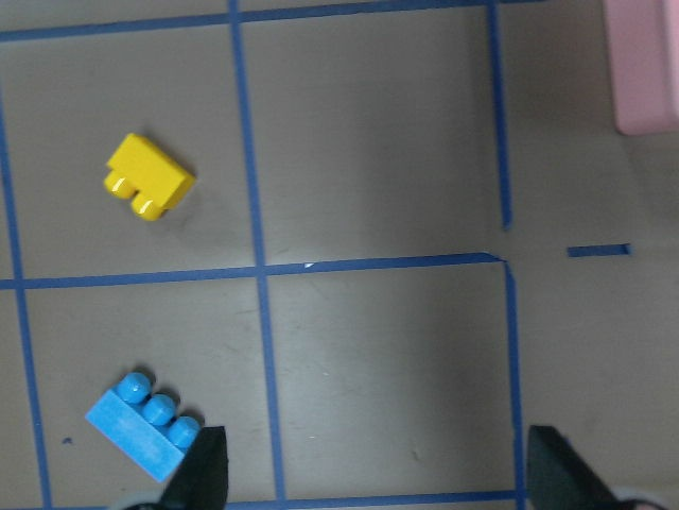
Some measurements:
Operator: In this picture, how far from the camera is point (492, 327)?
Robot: Around 48 centimetres
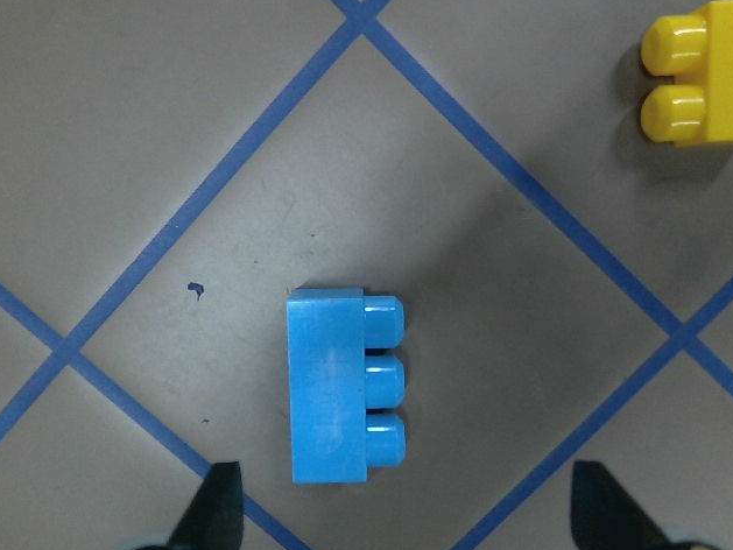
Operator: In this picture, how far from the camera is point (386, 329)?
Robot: Around 27 centimetres
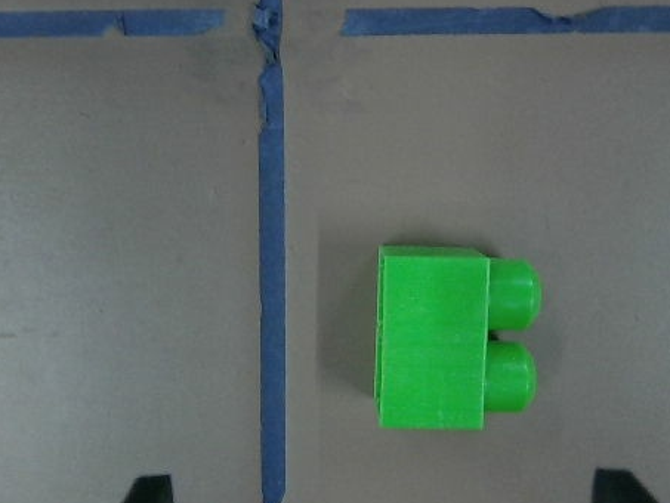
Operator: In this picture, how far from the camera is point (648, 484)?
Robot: Around 28 centimetres
